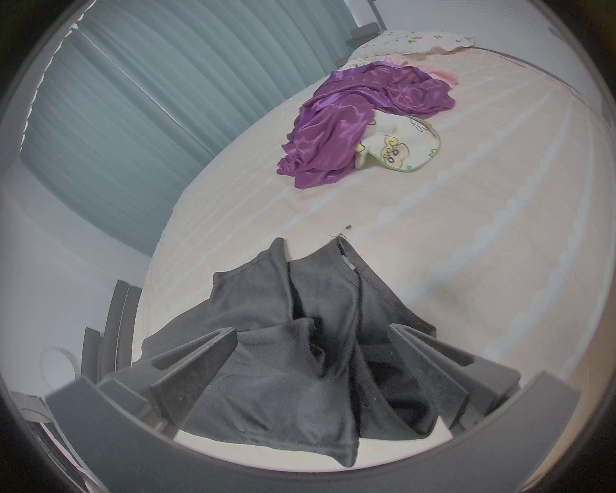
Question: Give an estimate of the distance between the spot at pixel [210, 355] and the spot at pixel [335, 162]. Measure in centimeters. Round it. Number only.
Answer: 22

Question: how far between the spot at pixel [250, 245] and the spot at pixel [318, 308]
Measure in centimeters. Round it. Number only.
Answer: 16

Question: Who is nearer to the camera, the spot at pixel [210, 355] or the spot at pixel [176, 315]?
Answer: spot at pixel [210, 355]

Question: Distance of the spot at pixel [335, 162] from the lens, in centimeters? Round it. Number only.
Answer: 20

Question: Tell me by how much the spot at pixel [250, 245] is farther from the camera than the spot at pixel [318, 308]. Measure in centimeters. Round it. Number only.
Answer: 11

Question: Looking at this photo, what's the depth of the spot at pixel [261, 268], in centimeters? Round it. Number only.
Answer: 21

